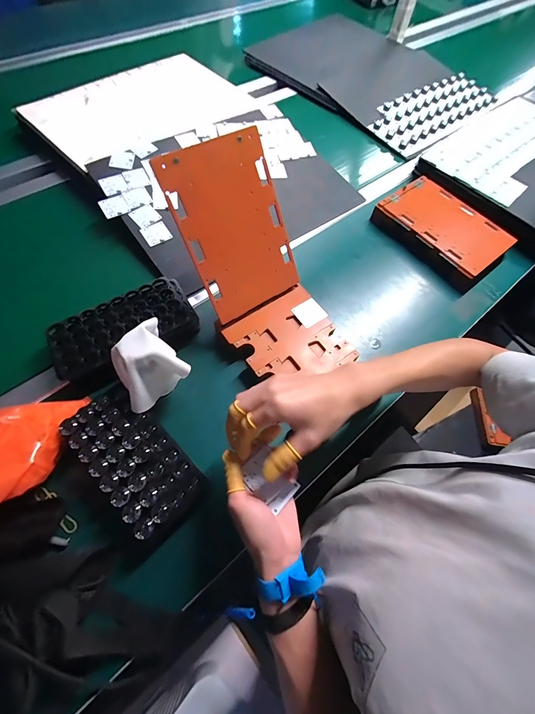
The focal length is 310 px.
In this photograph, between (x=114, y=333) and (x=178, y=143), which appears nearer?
(x=114, y=333)

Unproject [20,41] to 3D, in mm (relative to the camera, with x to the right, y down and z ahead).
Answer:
(-1207, -1539, 1518)

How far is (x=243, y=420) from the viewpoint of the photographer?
32.6 cm

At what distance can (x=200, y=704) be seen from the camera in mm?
410

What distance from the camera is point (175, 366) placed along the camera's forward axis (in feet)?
1.352

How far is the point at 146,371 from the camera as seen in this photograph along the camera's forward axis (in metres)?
0.406

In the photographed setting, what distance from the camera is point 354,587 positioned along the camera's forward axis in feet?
0.932

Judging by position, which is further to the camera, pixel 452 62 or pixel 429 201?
pixel 452 62

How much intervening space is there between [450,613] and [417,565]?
4.5cm

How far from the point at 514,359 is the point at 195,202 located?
44.3cm

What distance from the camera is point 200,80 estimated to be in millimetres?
785

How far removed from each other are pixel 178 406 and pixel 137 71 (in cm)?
86.5

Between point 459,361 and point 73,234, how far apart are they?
71.8cm

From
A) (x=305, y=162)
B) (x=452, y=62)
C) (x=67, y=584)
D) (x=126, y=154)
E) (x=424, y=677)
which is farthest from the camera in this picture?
(x=452, y=62)

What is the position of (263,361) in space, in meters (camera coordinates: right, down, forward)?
(-0.006, 0.007, 0.486)

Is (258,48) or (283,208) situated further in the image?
(258,48)

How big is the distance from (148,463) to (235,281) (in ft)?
0.929

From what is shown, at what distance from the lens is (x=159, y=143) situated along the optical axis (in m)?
0.668

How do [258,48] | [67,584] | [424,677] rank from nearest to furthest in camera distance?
[424,677]
[67,584]
[258,48]

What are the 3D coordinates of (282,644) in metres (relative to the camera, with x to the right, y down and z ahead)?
(0.015, 0.283, 0.306)

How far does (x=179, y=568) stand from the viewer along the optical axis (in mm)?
391

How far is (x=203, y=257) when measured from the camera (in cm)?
44.3

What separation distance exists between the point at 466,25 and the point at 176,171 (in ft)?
3.803
